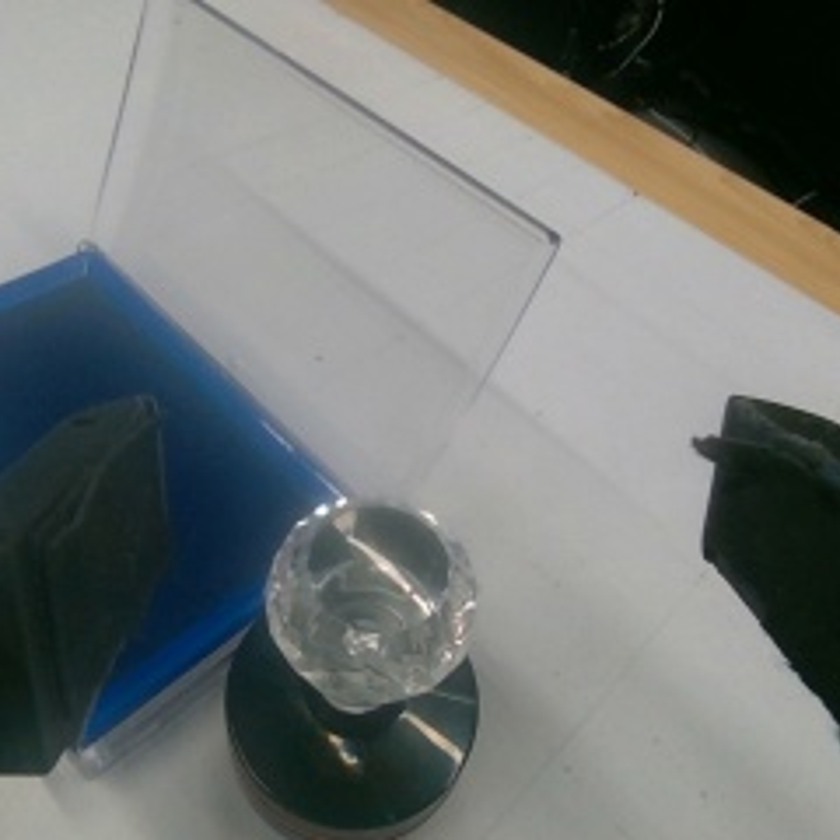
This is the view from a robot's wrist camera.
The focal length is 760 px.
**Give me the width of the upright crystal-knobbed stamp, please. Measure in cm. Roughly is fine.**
3

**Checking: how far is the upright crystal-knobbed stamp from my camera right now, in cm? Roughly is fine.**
12

